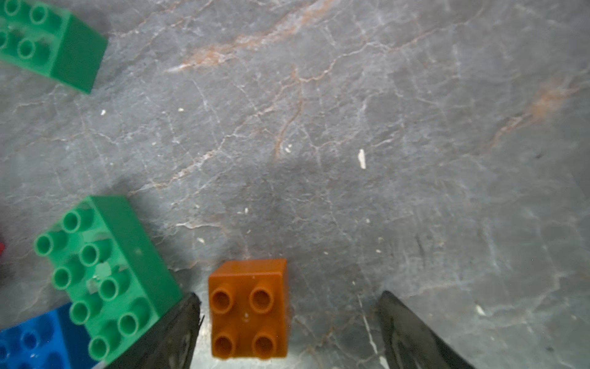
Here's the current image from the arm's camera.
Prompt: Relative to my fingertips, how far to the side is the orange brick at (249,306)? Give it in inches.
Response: 0.7 to the left

